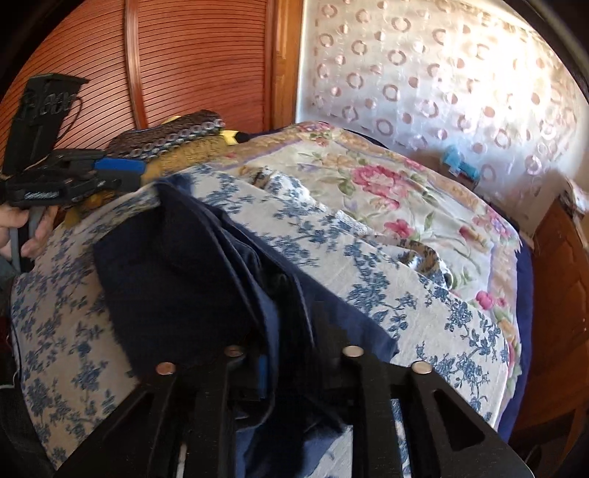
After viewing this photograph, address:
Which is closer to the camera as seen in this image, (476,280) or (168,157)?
(168,157)

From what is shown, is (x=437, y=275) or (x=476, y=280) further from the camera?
(x=476, y=280)

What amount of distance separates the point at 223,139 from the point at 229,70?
795mm

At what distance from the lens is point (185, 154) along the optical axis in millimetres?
296

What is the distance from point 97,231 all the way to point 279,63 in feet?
6.378

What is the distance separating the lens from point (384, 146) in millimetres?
1100

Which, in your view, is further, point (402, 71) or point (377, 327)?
point (402, 71)

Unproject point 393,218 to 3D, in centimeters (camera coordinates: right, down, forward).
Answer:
(32.7, -11.7, 69.2)

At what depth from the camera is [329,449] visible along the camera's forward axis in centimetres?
11.3

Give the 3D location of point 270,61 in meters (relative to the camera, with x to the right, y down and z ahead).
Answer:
(-0.111, -0.983, 0.862)

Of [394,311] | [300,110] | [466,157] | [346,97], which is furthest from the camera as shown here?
[300,110]

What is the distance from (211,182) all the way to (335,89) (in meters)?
1.868

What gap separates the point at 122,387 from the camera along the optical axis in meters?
0.125

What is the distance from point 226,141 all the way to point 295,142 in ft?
2.487

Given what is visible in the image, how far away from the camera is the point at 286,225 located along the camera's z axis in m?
0.250

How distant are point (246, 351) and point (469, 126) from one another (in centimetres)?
185.3

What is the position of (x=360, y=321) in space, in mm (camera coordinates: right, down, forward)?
(49, 48, 156)

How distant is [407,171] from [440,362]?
3.275 feet

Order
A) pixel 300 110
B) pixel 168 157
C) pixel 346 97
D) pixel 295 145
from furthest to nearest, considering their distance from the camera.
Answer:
pixel 300 110 → pixel 346 97 → pixel 295 145 → pixel 168 157

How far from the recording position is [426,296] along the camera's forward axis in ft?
0.642

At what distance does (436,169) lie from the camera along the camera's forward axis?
4.664 feet

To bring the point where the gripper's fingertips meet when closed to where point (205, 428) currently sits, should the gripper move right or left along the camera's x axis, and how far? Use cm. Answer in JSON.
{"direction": "left", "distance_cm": 2.3}

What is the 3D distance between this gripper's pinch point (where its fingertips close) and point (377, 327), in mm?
67

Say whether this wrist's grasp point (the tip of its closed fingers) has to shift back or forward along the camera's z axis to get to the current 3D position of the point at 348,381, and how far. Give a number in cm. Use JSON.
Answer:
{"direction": "back", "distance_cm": 6.3}

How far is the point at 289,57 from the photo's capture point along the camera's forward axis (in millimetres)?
1420

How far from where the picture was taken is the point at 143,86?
1.750ft

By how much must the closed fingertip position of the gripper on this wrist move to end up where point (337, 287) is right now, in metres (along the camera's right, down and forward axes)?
(0.039, -0.007, 0.072)
